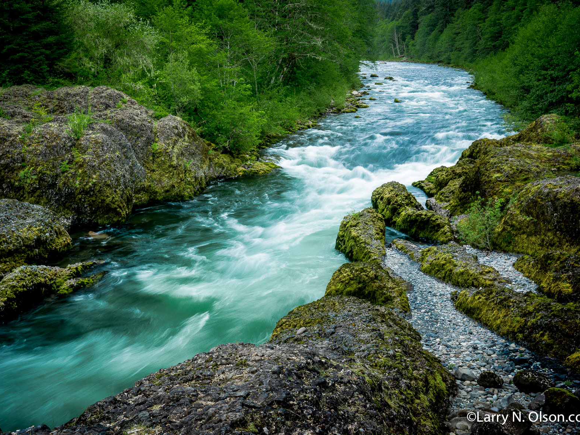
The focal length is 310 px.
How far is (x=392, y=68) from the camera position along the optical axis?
6249 centimetres

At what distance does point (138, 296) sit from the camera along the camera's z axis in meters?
7.87

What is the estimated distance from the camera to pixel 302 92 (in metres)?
28.9

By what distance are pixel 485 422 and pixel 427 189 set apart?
11.5 metres

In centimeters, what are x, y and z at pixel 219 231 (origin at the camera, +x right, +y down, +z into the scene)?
(-264, 54, 1145)

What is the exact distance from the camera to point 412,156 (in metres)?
17.9

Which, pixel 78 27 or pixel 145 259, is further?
pixel 78 27

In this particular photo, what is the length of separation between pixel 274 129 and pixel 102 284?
1609cm

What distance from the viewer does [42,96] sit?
12.0 metres

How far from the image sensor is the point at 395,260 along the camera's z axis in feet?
25.1

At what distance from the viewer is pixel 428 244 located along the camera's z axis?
28.8ft

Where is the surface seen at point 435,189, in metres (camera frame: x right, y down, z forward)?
(5.87, -1.13, 12.80)

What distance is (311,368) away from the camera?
262 cm

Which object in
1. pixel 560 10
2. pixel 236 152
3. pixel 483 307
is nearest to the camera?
pixel 483 307

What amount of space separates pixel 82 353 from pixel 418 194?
41.5ft

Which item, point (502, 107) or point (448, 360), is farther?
point (502, 107)

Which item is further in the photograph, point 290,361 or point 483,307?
point 483,307

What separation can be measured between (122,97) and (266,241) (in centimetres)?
931

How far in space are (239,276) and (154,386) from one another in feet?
20.9

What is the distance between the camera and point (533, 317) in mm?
4189

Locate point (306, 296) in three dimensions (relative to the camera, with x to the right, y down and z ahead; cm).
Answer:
(40, 190, 752)

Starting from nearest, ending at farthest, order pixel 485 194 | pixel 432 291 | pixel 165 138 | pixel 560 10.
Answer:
pixel 432 291 < pixel 485 194 < pixel 165 138 < pixel 560 10

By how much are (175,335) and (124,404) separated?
470 centimetres
